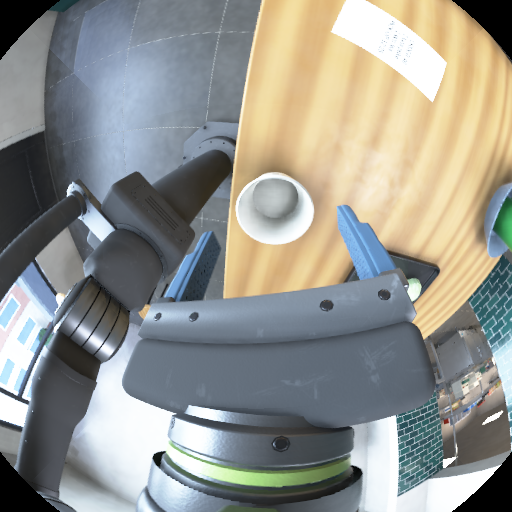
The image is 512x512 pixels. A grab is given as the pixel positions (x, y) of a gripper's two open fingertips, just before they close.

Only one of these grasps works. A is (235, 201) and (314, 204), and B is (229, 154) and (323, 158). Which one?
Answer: A

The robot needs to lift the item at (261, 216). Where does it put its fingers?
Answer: [[234, 196], [316, 199]]

